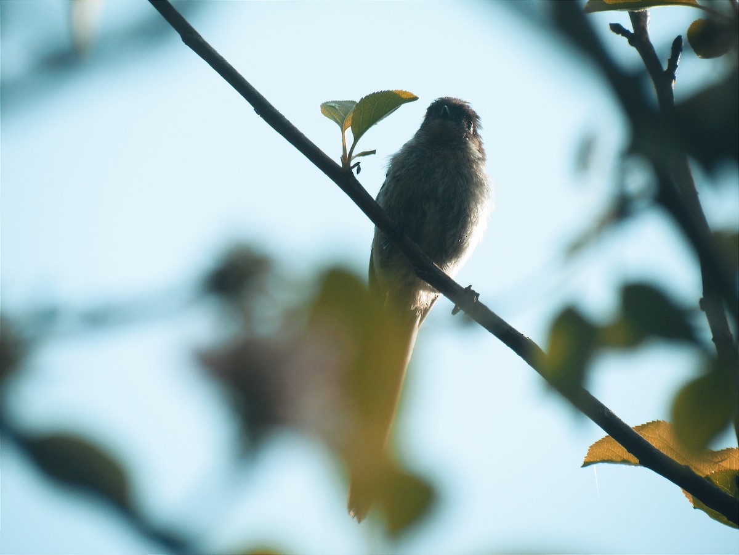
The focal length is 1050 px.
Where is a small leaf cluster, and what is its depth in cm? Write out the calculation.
Position in the image: (363, 117)
Opposite edges: (341, 134), (405, 90)
Apparent size = √((405 - 341)² + (134 - 90)²) = 78 px
Physical size ≈ 3.4 cm
Distance = focal length × physical size / apparent size = 1050 × 3.4 / 78 = 45.8 cm
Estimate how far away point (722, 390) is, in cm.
26.2
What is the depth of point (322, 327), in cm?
22.1
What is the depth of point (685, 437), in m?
0.27
